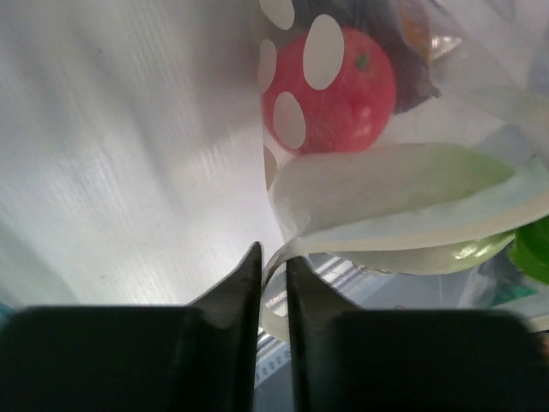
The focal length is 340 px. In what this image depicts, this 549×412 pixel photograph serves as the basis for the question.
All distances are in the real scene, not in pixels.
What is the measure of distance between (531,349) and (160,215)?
0.749 feet

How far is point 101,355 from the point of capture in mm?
31

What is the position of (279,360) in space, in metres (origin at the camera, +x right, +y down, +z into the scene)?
(0.006, 0.199, 0.419)

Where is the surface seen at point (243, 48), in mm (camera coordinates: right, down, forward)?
(-20, -101, 219)

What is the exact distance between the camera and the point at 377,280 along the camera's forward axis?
49.6 centimetres

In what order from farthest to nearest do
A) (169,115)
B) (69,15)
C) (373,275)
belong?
(373,275)
(169,115)
(69,15)

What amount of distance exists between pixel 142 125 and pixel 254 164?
0.092 m

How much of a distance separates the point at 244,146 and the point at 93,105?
4.13 inches

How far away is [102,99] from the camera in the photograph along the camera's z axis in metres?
0.182

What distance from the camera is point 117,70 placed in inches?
7.13

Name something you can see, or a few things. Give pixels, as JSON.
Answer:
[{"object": "red round fruit", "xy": [330, 90]}, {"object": "zipper strip", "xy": [412, 225]}]

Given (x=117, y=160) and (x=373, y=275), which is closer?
(x=117, y=160)

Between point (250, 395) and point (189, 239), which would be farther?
point (189, 239)

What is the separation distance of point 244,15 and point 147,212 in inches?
5.58

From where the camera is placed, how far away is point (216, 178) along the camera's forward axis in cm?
25.1

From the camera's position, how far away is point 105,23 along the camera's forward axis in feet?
0.555

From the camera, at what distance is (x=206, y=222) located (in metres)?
0.261

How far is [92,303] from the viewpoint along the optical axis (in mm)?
230
